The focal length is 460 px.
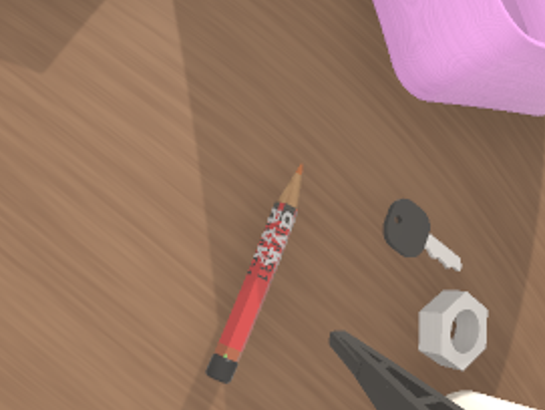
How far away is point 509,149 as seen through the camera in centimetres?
25.6

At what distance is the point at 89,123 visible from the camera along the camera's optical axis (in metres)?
0.168

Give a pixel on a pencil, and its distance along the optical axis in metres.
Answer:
(256,284), 0.172 metres

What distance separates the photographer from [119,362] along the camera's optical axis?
0.519 ft

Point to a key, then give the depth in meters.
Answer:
[415, 234], 0.213 meters

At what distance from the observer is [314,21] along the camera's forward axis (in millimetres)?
216

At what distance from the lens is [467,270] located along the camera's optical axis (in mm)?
228

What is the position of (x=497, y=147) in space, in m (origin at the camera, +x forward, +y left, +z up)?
(0.252, -0.135, 0.037)

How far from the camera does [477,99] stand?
9.28 inches

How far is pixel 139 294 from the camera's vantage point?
165 millimetres

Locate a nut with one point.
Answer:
(463, 334)

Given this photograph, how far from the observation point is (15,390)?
141 millimetres
